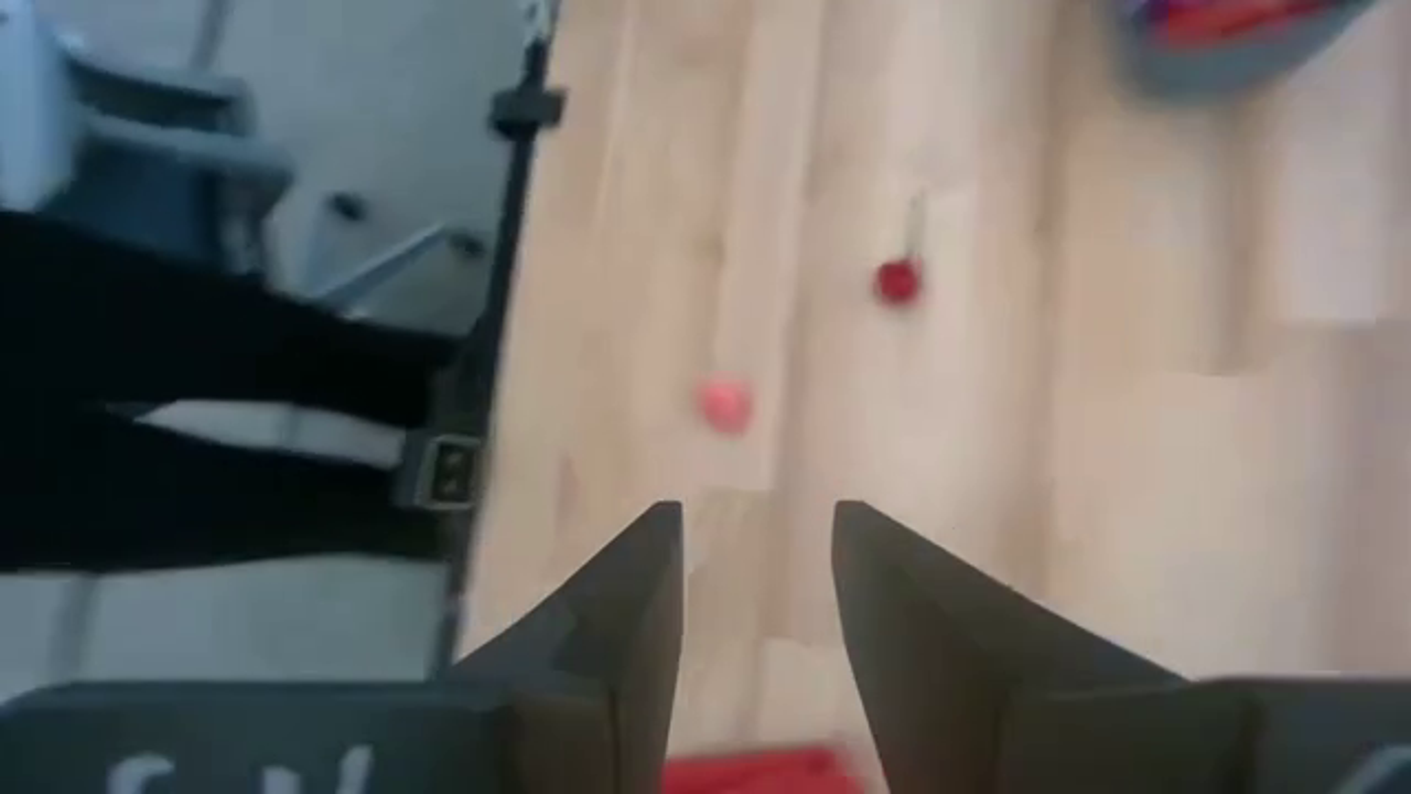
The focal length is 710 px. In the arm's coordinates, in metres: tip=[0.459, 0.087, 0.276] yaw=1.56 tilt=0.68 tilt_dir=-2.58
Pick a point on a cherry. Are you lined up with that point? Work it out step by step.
Cherry: at (896, 281)
Going straight down, the gripper lands at: (941, 542)
Offset right in the picture ≈ -0.013 m
Offset up in the picture ≈ 0.135 m
Picture right, in the arm's axes = (cos(yaw), sin(yaw)) = (cos(1.56), sin(1.56)) = (0.011, 1.000)
Picture up, in the arm's axes = (-sin(yaw), cos(yaw)) = (-1.000, 0.011)
Move = offset right × picture right + offset up × picture up = -0.013 × (0.011, 1.000) + 0.135 × (-1.000, 0.011) = (-0.135, -0.012) m
Target = tip + move = (0.459, 0.087) + (-0.135, -0.012) = (0.324, 0.075) m
Length of the move = √((-0.135)² + (-0.012)²) = 0.136 m
Lined up (within 0.02 m)? 0.136 ≥ 0.02, so no
